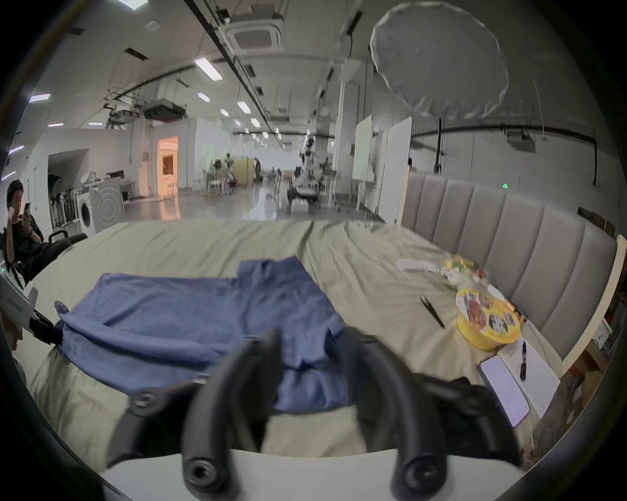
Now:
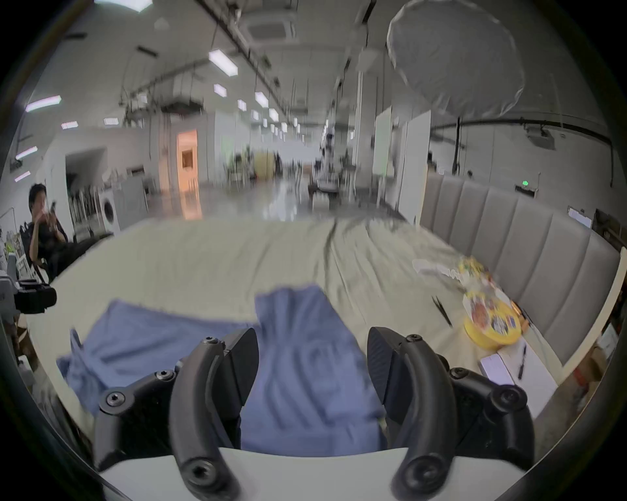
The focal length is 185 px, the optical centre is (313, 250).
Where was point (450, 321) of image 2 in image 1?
[442, 322]
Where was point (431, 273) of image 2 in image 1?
[417, 271]
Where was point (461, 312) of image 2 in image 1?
[454, 312]
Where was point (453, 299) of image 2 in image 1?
[443, 298]
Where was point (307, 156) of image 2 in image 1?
[288, 163]
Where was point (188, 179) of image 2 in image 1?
[167, 184]
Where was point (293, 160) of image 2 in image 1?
[273, 168]
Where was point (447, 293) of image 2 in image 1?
[436, 292]
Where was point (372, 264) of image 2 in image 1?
[351, 263]
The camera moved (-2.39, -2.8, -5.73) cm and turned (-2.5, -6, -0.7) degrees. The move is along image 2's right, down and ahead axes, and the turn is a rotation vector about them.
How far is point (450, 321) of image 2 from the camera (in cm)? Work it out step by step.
Match in image 1: (442, 322)
Lens distortion: too large to triangulate
Estimated depth ≈ 35.9 cm
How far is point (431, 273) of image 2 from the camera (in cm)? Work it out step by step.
Match in image 1: (417, 271)
Lens distortion: too large to triangulate
Estimated depth ≈ 55.3 cm
